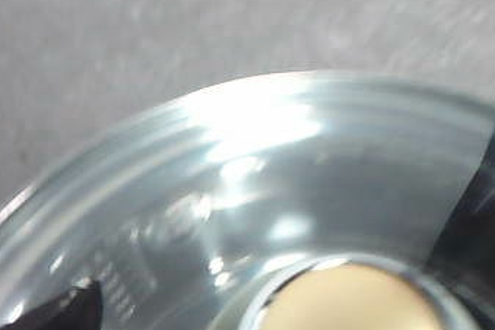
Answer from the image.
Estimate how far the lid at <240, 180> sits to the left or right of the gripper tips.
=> left 3.3 centimeters
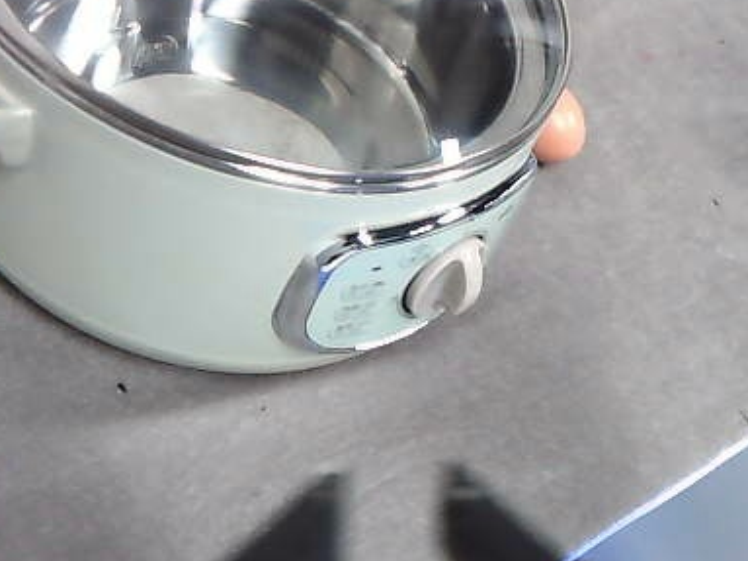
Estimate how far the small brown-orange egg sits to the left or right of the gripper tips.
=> right 9.8 centimeters
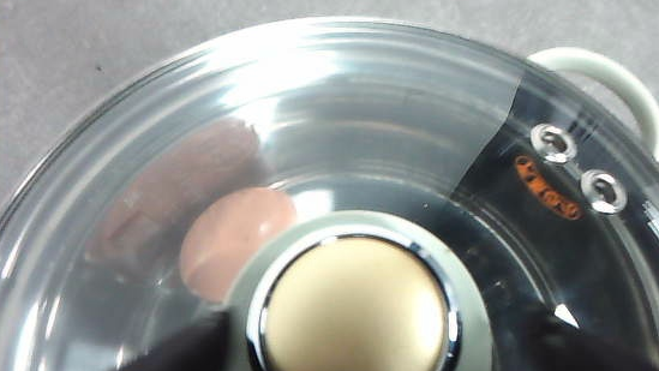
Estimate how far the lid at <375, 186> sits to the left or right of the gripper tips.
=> left 0.3 centimeters
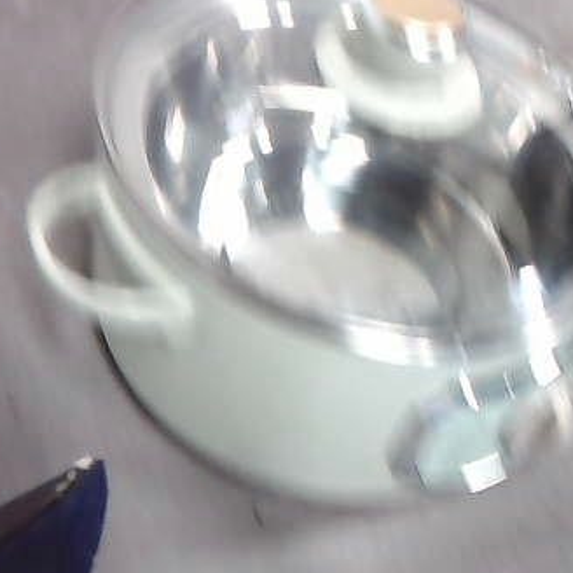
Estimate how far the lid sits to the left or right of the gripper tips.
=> left 0.9 centimeters
